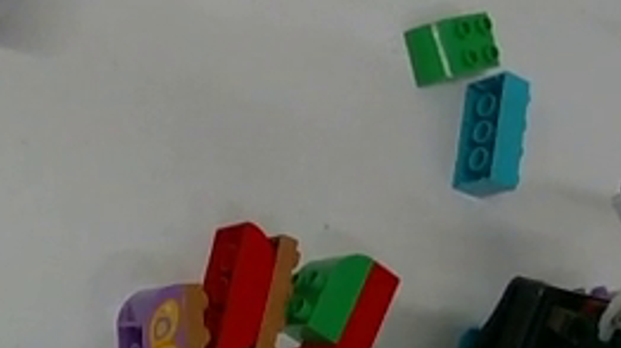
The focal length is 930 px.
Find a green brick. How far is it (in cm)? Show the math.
Pixel: (328, 285)
Edge pixels: (302, 342), (338, 259)
Size in pixels = sqrt((338 - 302)^2 + (342 - 259)^2) = 90 px
Actual size ≈ 4.3 cm
Depth = focal length * actual size / size in pixels = 930 * 4.3 / 90 = 44.4 cm
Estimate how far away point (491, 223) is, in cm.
54.2
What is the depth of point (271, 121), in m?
0.471
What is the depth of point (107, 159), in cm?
42.6
